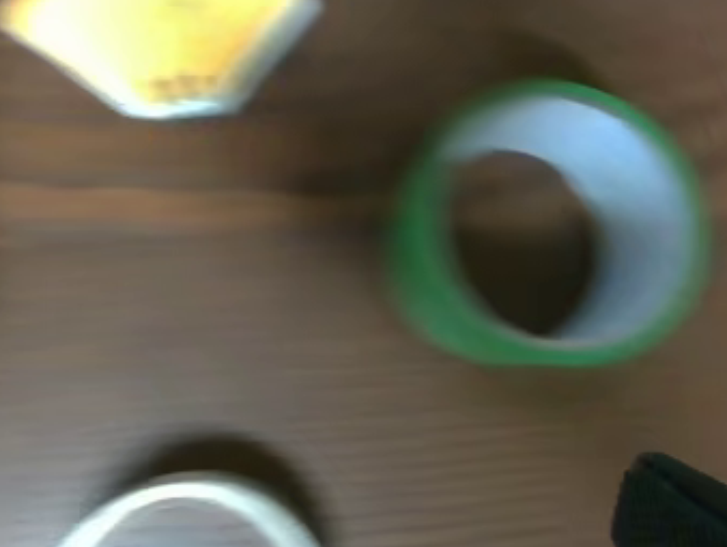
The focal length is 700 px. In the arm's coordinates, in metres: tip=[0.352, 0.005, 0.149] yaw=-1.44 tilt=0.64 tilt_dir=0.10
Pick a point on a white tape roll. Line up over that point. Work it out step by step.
White tape roll: pixel (222, 492)
Spot straight below the gripper: (271, 442)
Gap right in the image ≈ -0.016 m
Gap up in the image ≈ -0.015 m
Image right, in the arm's axes = (cos(yaw), sin(yaw)) = (cos(-1.44), sin(-1.44)) = (0.130, -0.991)
Image up, in the arm's axes = (-sin(yaw), cos(yaw)) = (0.991, 0.130)
Move = gap right * image right + gap up * image up = -0.016 * (0.130, -0.991) + (-0.015) * (0.991, 0.130) = (-0.017, 0.014) m
Goal = tip + move = (0.352, 0.005) + (-0.017, 0.014) = (0.335, 0.019) m
Length of the move = sqrt((-0.017)^2 + 0.014^2) = 0.022 m
Lined up to begin with (within 0.02 m)? 0.022 >= 0.02, so no
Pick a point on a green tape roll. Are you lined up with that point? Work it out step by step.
Green tape roll: pixel (551, 119)
Spot straight below the gripper: (271, 442)
Gap right in the image ≈ 0.095 m
Gap up in the image ≈ 0.110 m
Image right, in the arm's axes = (cos(yaw), sin(yaw)) = (cos(-1.44), sin(-1.44)) = (0.130, -0.991)
Image up, in the arm's axes = (-sin(yaw), cos(yaw)) = (0.991, 0.130)
Move = gap right * image right + gap up * image up = 0.095 * (0.130, -0.991) + 0.110 * (0.991, 0.130) = (0.121, -0.080) m
Goal = tip + move = (0.352, 0.005) + (0.121, -0.080) = (0.473, -0.075) m
Length of the move = sqrt(0.121^2 + (-0.080)^2) = 0.145 m
Lined up (within 0.02 m)? 0.145 >= 0.02, so no
